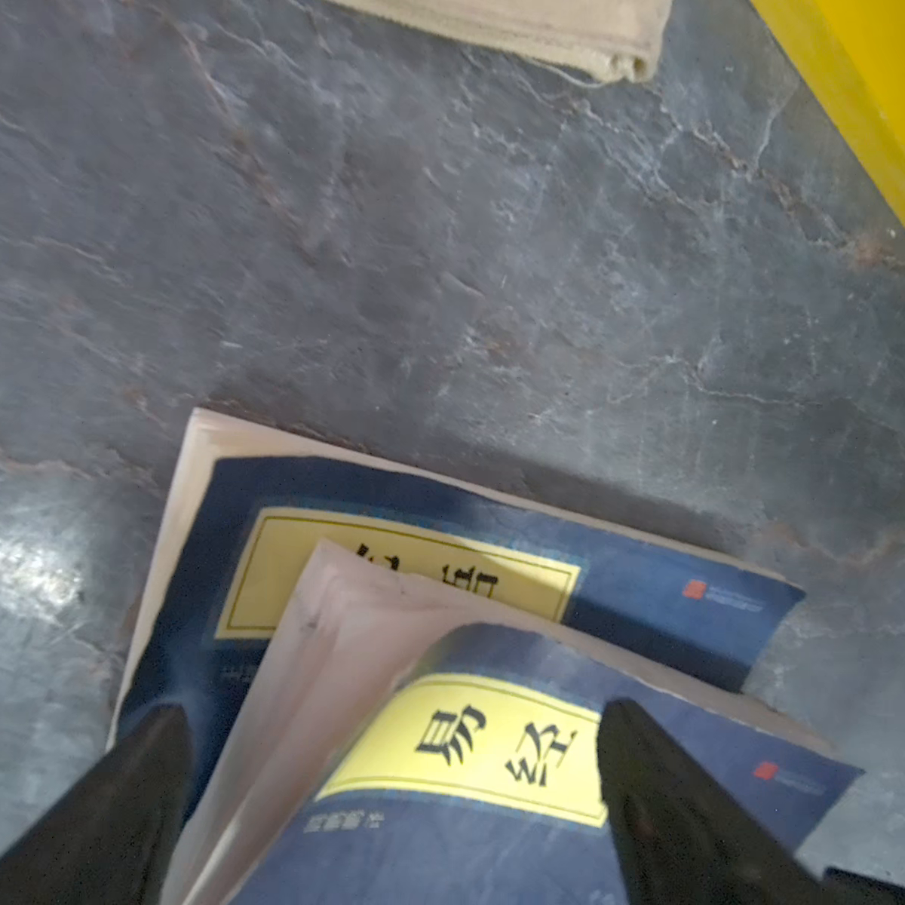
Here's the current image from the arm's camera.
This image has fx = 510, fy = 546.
How far do the fingertips need to slide left or right to match up with the top cover at <506, 753>?
A) right: 0.032 meters B) left: 0.032 meters

A

Forward distance along the approach axis, fingertips to the top cover at <506, 753>? I need it in m.

0.020 meters

Determine the vertical component, in the gripper camera image, of the top cover at <506, 753>'s offset from the gripper's pointing line.
A) up: 0.033 meters B) down: 0.033 meters

B

